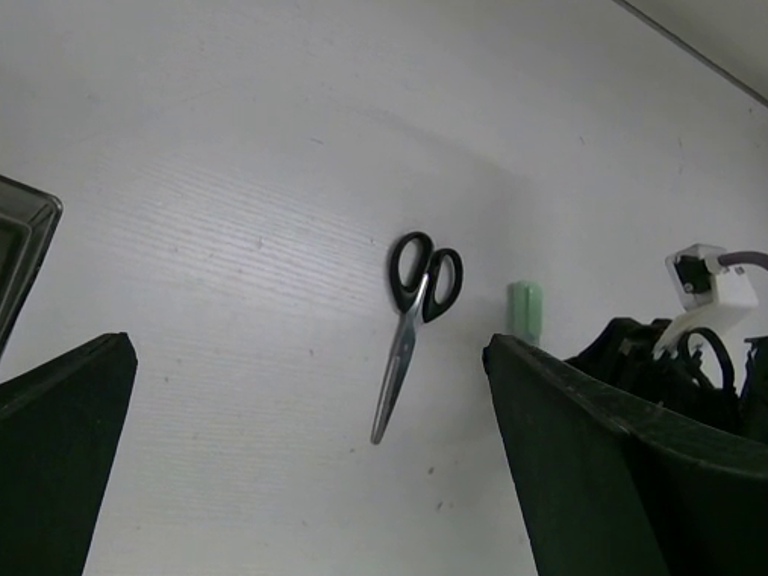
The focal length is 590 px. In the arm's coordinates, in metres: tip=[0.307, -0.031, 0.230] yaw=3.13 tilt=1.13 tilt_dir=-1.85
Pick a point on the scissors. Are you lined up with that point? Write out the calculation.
Scissors: pixel (414, 296)
Where the gripper would land if lowered straight down: (135, 367)
Gap right in the image ~ 0.196 m
Gap up in the image ~ 0.054 m
Image right, in the arm's axes = (cos(yaw), sin(yaw)) = (cos(3.13), sin(3.13)) = (-1.000, 0.012)
Image up, in the arm's axes = (-sin(yaw), cos(yaw)) = (-0.012, -1.000)
Move = gap right * image right + gap up * image up = 0.196 * (-1.000, 0.012) + 0.054 * (-0.012, -1.000) = (-0.197, -0.052) m
New position = tip + move = (0.307, -0.031) + (-0.197, -0.052) = (0.110, -0.083) m
Length of the move = sqrt((-0.197)**2 + (-0.052)**2) = 0.204 m
Lined up (within 0.02 m)? 0.204 >= 0.02, so no
